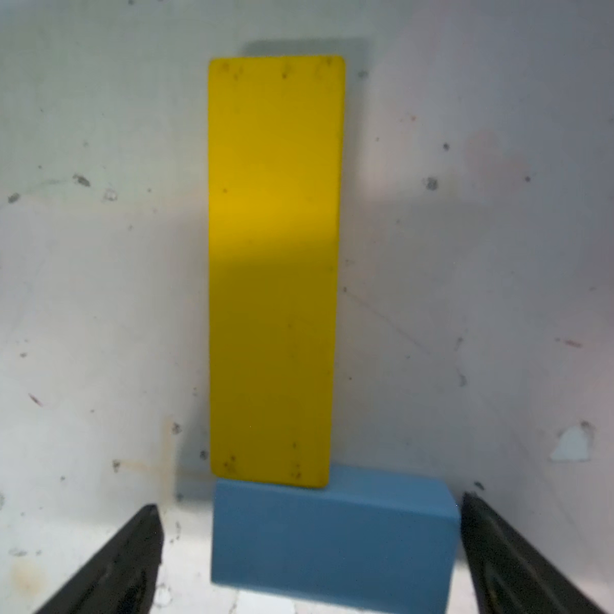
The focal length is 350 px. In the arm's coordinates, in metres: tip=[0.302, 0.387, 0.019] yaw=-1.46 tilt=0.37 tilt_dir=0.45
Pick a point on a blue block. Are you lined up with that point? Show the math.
Blue block: pixel (334, 537)
Where the gripper would land: (301, 512)
Error right in the image ≈ 0.009 m
Error up in the image ≈ 0.002 m
Image right, in the arm's axes = (cos(yaw), sin(yaw)) = (cos(-1.46), sin(-1.46)) = (0.111, -0.994)
Image up, in the arm's axes = (-sin(yaw), cos(yaw)) = (0.994, 0.111)
Move = error right * image right + error up * image up = 0.009 * (0.111, -0.994) + 0.002 * (0.994, 0.111) = (0.003, -0.009) m
Goal = tip + move = (0.302, 0.387) + (0.003, -0.009) = (0.305, 0.378) m
Length of the move = sqrt(0.003^2 + (-0.009)^2) = 0.009 m
Lined up (within 0.02 m)? 0.009 < 0.02, so yes
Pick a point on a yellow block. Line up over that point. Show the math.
Yellow block: pixel (275, 266)
Where the gripper would land: (301, 512)
Error right in the image ≈ -0.005 m
Error up in the image ≈ 0.062 m
Image right, in the arm's axes = (cos(yaw), sin(yaw)) = (cos(-1.46), sin(-1.46)) = (0.111, -0.994)
Image up, in the arm's axes = (-sin(yaw), cos(yaw)) = (0.994, 0.111)
Move = error right * image right + error up * image up = -0.005 * (0.111, -0.994) + 0.062 * (0.994, 0.111) = (0.061, 0.012) m
Goal = tip + move = (0.302, 0.387) + (0.061, 0.012) = (0.363, 0.399) m
Length of the move = sqrt(0.061^2 + 0.012^2) = 0.062 m
Lined up before the move (within 0.02 m)? 0.062 >= 0.02, so no
